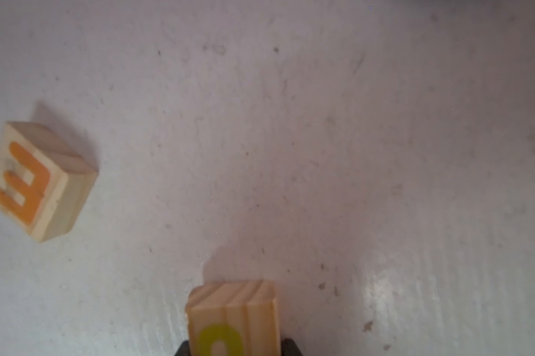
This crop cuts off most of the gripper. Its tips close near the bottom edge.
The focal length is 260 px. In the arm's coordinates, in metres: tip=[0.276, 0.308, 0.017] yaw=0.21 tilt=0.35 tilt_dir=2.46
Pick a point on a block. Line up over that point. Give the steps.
Block: pixel (230, 311)
Going straight down, the gripper lands at: (242, 354)
Offset right in the picture ~ -0.001 m
Offset up in the picture ~ 0.023 m
Picture right, in the arm's axes = (cos(yaw), sin(yaw)) = (cos(0.21), sin(0.21)) = (0.978, 0.208)
Picture up, in the arm's axes = (-sin(yaw), cos(yaw)) = (-0.208, 0.978)
Move = offset right * picture right + offset up * picture up = -0.001 * (0.978, 0.208) + 0.023 * (-0.208, 0.978) = (-0.006, 0.022) m
New position = tip + move = (0.276, 0.308) + (-0.006, 0.022) = (0.270, 0.330) m
Distance to move = sqrt((-0.006)**2 + 0.022**2) = 0.023 m
Lined up already (within 0.02 m)? 0.023 >= 0.02, so no
